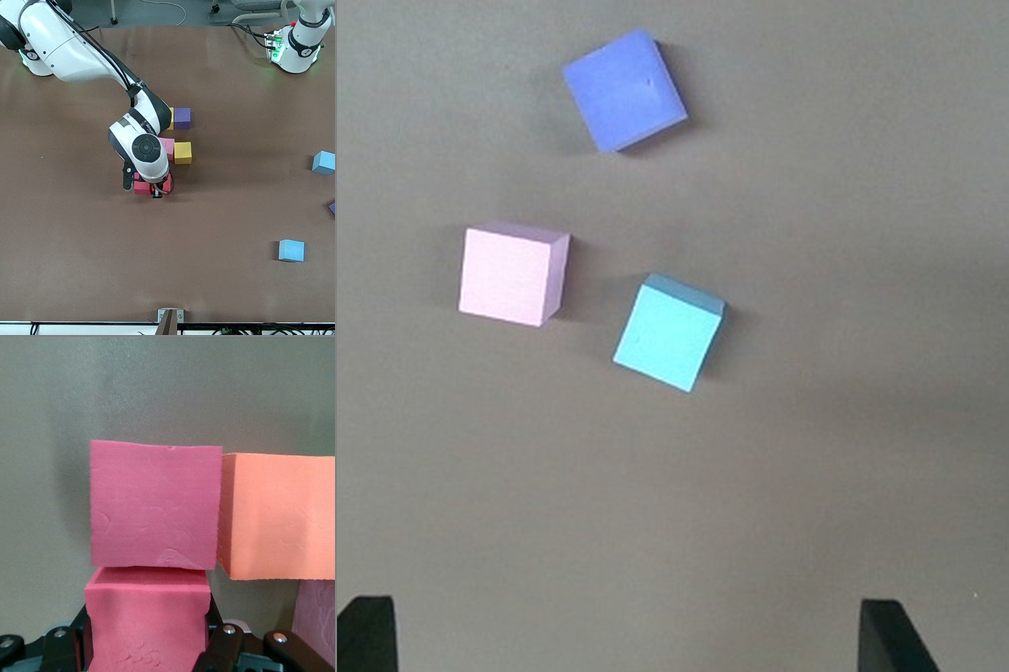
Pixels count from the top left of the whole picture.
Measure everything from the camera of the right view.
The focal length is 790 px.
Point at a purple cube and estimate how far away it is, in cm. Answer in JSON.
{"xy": [626, 90], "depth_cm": 51.6}
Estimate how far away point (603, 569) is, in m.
0.672
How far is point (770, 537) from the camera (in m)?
0.649
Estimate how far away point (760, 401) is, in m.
0.621
